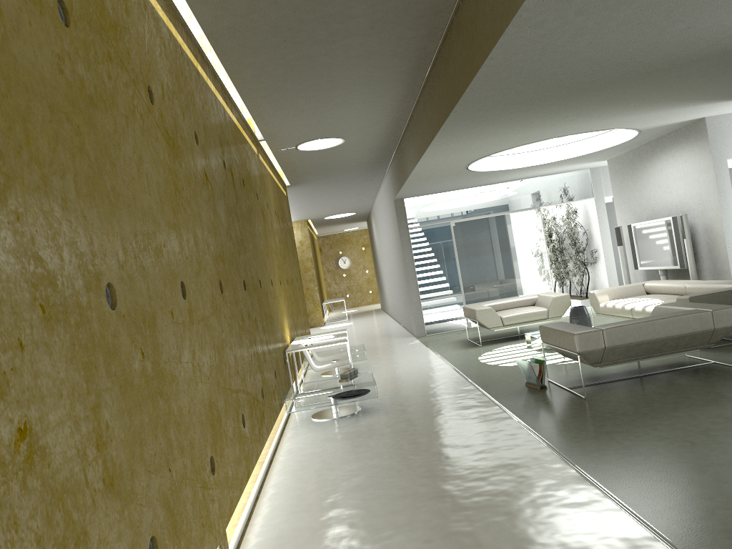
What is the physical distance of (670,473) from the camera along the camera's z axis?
3.54 metres

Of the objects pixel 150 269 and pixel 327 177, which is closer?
pixel 150 269

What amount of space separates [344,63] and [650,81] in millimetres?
2825

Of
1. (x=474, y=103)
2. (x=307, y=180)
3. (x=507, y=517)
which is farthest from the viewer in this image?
(x=307, y=180)

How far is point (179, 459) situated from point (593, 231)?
11516 millimetres

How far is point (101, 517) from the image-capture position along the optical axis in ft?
6.04

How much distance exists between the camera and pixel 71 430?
5.74 feet

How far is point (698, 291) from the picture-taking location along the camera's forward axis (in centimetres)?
785

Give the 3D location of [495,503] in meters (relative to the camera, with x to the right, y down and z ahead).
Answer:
(0.72, 1.28, 3.53)

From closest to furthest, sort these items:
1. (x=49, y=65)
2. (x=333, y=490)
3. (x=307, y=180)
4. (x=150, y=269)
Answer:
(x=49, y=65) < (x=150, y=269) < (x=333, y=490) < (x=307, y=180)

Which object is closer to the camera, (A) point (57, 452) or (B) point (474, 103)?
(A) point (57, 452)

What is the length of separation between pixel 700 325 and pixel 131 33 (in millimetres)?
4986

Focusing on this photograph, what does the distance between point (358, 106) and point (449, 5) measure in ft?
8.43

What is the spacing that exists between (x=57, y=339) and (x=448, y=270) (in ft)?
35.7

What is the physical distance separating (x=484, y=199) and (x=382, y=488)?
29.6ft

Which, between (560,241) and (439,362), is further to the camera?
(560,241)

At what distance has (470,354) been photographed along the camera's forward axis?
9041 mm

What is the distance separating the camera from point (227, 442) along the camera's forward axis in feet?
11.9

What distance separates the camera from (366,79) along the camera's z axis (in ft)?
20.9

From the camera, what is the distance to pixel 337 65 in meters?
5.79

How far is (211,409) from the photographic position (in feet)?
11.1

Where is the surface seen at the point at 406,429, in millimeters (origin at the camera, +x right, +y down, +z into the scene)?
(347, 1334, 5441)

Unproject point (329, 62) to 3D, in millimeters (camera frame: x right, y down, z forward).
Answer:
(-324, -1900, 5682)
